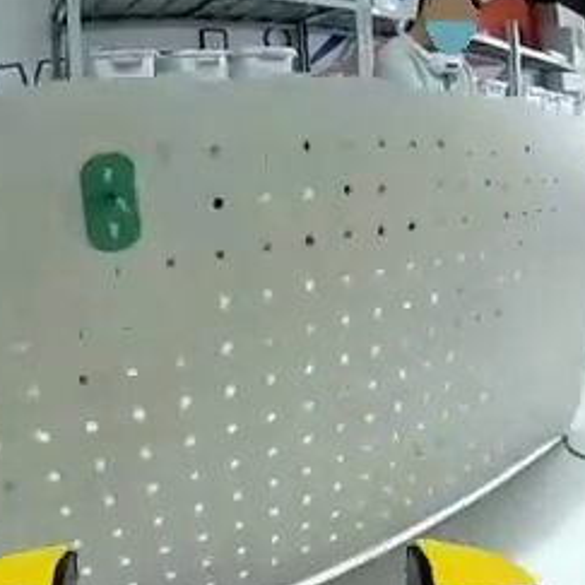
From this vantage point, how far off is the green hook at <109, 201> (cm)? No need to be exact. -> Seen from the camera, the green hook at <109, 201> lies at a depth of 22 centimeters.
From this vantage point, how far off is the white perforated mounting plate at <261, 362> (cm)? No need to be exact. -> Seen from the camera, the white perforated mounting plate at <261, 362> lies at a depth of 28 centimeters.
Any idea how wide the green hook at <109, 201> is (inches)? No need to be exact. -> Edge to edge, the green hook at <109, 201> spans 1 inch.
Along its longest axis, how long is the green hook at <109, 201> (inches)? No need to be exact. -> The true length of the green hook at <109, 201>, not its pixel size, is 2 inches.
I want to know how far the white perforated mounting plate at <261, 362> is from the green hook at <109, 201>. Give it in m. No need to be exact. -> A string stretched from the white perforated mounting plate at <261, 362> to the green hook at <109, 201> would measure 0.12 meters.
